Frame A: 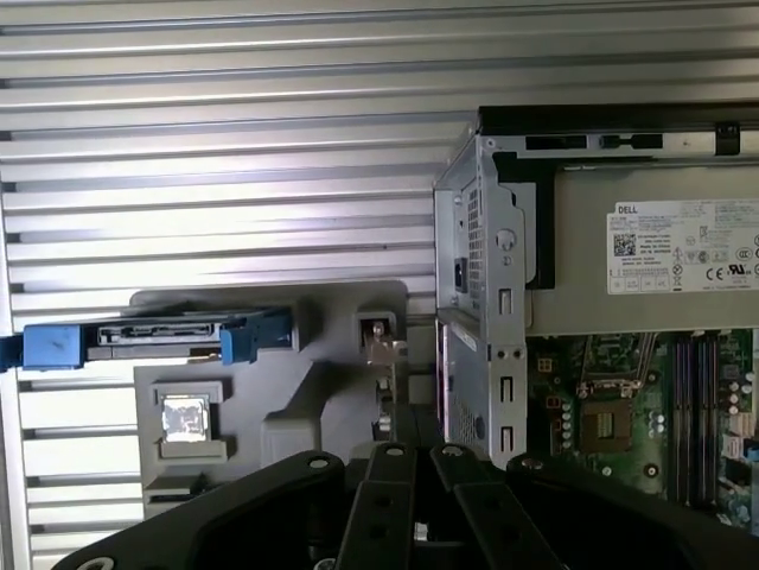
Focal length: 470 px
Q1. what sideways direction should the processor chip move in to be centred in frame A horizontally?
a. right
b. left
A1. a. right

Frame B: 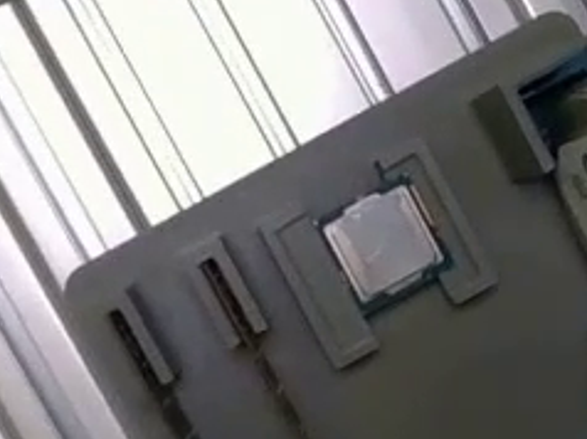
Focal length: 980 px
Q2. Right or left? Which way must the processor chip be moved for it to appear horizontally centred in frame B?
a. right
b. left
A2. b. left

